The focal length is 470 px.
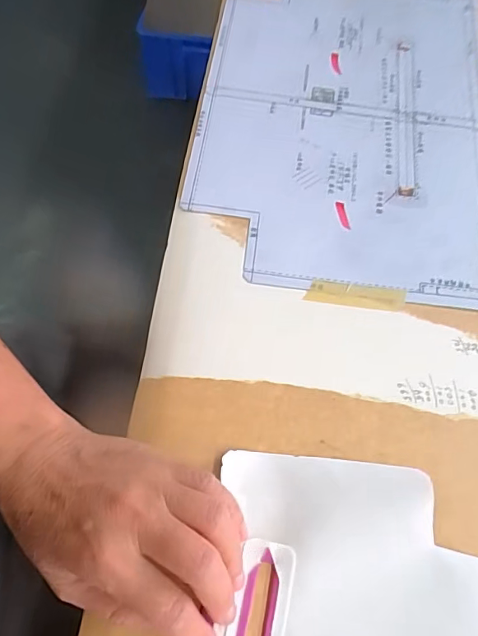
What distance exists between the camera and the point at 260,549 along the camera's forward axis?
25.4cm

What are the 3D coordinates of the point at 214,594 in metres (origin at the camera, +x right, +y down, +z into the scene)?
(-0.012, 0.132, 0.216)

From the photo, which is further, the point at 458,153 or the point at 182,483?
the point at 458,153

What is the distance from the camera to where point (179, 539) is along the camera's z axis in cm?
21.3

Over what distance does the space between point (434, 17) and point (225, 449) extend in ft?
1.486

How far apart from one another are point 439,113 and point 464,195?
86 mm

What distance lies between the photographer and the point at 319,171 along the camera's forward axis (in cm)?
37.9

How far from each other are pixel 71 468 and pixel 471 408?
0.242 m

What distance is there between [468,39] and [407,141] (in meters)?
0.140

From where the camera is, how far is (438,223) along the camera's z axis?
35.9 cm

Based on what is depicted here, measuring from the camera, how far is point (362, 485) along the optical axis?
274mm

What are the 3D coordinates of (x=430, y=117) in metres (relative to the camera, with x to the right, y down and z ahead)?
(0.160, -0.166, 0.407)

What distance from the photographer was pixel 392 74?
0.431 metres

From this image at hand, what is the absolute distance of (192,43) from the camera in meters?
1.226

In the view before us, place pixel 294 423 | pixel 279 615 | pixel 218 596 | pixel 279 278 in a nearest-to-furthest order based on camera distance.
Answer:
1. pixel 218 596
2. pixel 279 615
3. pixel 294 423
4. pixel 279 278

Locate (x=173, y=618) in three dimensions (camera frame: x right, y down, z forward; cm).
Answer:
(-3.0, 13.8, 20.6)

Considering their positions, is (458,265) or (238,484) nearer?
(238,484)

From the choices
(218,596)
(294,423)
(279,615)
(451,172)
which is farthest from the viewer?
(451,172)

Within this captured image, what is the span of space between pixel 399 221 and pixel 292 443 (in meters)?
0.189

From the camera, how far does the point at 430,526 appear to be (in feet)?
0.867

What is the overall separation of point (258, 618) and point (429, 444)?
0.465 feet

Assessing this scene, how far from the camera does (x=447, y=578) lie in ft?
0.826

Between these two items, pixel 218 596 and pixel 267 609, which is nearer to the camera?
pixel 218 596
